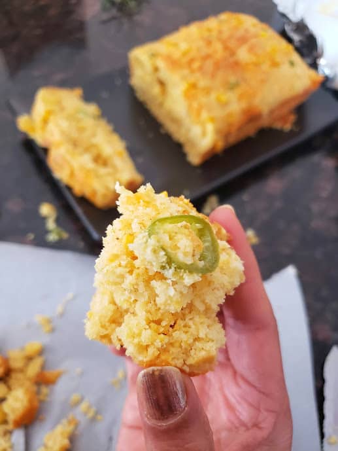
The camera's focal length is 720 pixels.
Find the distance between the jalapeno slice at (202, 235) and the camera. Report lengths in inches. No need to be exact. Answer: about 8 inches
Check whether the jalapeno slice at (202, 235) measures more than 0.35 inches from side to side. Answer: yep
